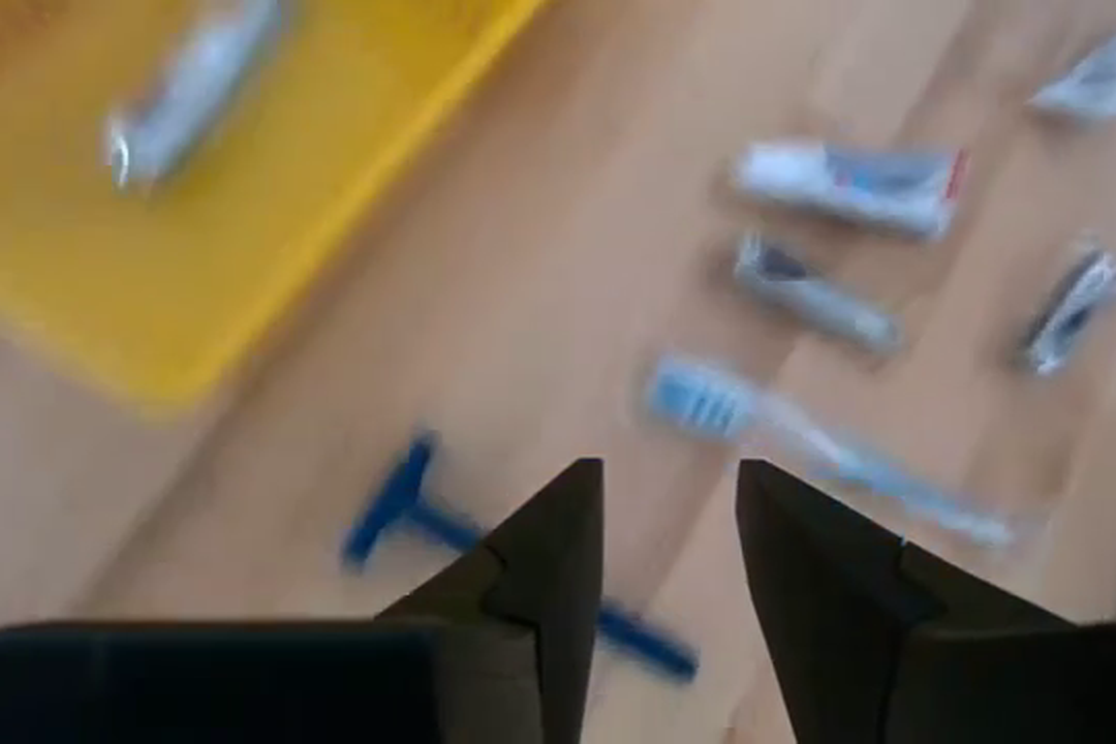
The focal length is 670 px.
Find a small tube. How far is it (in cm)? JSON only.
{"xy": [191, 91], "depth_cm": 17.6}
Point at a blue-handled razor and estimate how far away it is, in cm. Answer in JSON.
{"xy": [435, 521], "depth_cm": 19.6}
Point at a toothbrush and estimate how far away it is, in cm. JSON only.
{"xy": [825, 451], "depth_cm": 23.5}
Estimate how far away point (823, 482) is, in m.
0.242
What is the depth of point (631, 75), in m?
0.236
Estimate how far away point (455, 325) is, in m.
0.206
